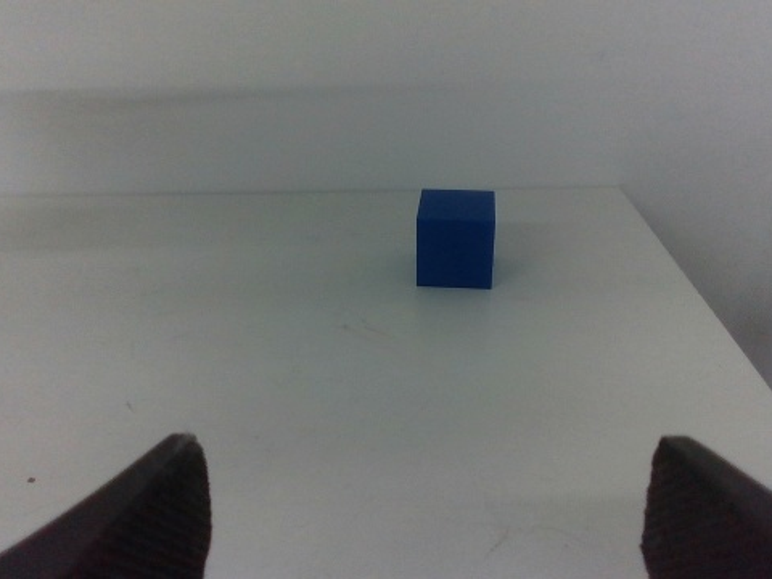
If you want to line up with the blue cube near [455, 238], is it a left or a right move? Right.
